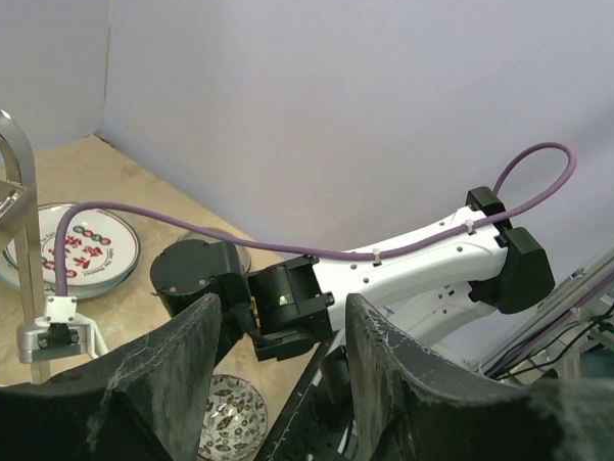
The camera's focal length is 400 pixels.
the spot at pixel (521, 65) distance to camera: 560 millimeters
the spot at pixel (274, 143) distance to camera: 788 millimeters
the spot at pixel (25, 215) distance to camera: 295 millimeters
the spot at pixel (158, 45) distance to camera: 805 millimeters
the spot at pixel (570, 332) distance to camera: 667 millimeters
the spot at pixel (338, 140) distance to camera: 728 millimeters
